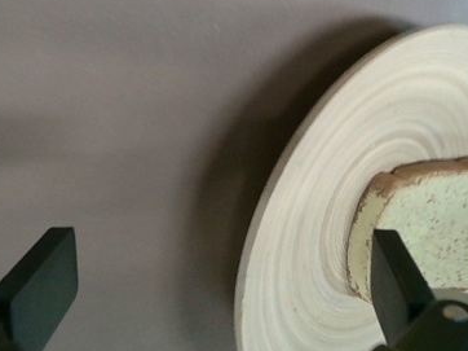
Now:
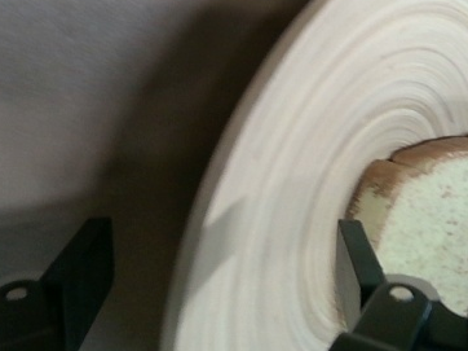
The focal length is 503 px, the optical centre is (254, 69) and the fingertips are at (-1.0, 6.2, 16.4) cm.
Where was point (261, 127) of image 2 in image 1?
[304, 149]
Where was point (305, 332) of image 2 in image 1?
[322, 279]
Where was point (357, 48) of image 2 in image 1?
[370, 100]
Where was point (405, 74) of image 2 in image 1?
[406, 115]
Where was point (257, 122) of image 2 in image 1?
[302, 146]
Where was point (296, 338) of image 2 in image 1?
[316, 282]
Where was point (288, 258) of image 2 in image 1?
[315, 229]
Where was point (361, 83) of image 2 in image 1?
[372, 121]
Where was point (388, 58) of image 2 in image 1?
[393, 105]
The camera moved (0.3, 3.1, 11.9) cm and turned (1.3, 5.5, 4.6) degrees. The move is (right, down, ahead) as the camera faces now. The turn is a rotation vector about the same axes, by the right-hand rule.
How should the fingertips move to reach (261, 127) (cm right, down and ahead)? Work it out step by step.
Same point in image 1: (304, 149)
Lens distortion: small
Corrected for the turn = (304, 149) rotated by (-1.3, -5.5, -4.6) degrees = (262, 158)
Disparity in y = 158 - 127 = 31 px
Pixels from centre = 158 - 69 = 89 px
Depth = (focal length * move down - pixels from centre * move ahead) / disparity = (503 * 3.1 - 89 * 11.9) / 31 = (1559.3 - 1059.1) / 31 = 500.2 / 31 = 16.1 cm
Right of the camera = (x - centre x) * depth / focal length = (261 - 254) * 16.1 / 503 = 0.2 cm
Down from the camera = (y - centre y) * depth / focal length = (127 - 69) * 16.1 / 503 = 1.9 cm
From the fingertips = (right, down, depth) - fingertips = (0.2, 1.9, 16.1) - (-1.0, 6.2, 16.4) = (1.2, -4.3, -0.3) cm
Between the fingers? no
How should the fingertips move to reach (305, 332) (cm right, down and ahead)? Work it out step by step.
Same point in image 1: (322, 279)
Lens distortion: small
Corrected for the turn = (322, 279) rotated by (-1.3, -5.5, -4.6) degrees = (291, 286)
Disparity in y = 286 - 332 = -46 px
Pixels from centre = 286 - 69 = 217 px
Depth = (focal length * move down - pixels from centre * move ahead) / disparity = (503 * 3.1 - 217 * 11.9) / (-46) = (1559.3 - 2582.3) / (-46) = -1023 / (-46) = 22.2 cm
Right of the camera = (x - centre x) * depth / focal length = (305 - 254) * 22.2 / 503 = 2.3 cm
Down from the camera = (y - centre y) * depth / focal length = (332 - 69) * 22.2 / 503 = 11.6 cm
From the fingertips = (right, down, depth) - fingertips = (2.3, 11.6, 22.2) - (-1.0, 6.2, 16.4) = (3.3, 5.4, 5.8) cm
Between the fingers? no
